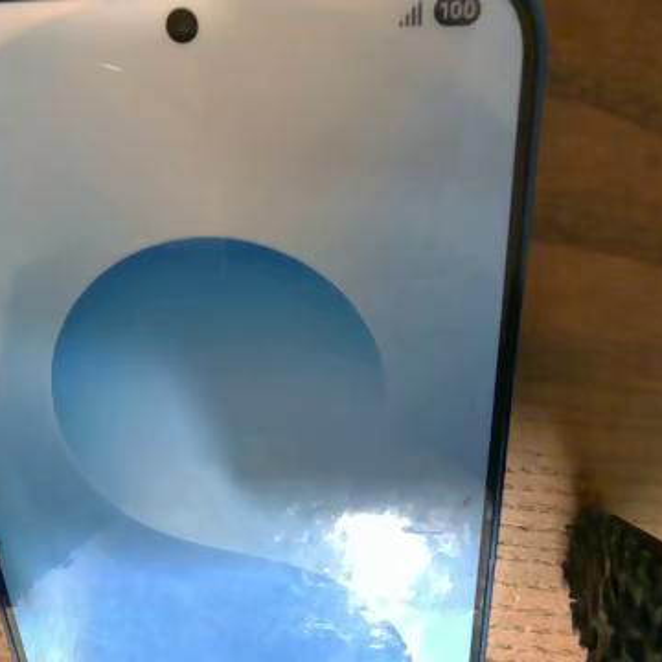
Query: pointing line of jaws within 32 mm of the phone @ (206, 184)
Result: No.
